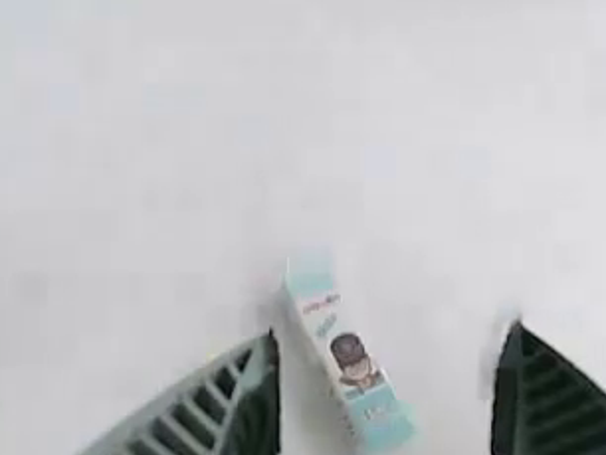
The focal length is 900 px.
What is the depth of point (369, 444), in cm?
24.2
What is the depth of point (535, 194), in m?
0.281
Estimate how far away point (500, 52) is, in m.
0.297
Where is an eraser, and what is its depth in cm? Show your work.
Location: (357, 376)
Edges: (295, 259), (391, 445)
Apparent size = √((391 − 295)² + (445 − 259)²) = 209 px
True size ≈ 5.8 cm
Depth = focal length × true size / apparent size = 900 × 5.8 / 209 = 25.0 cm
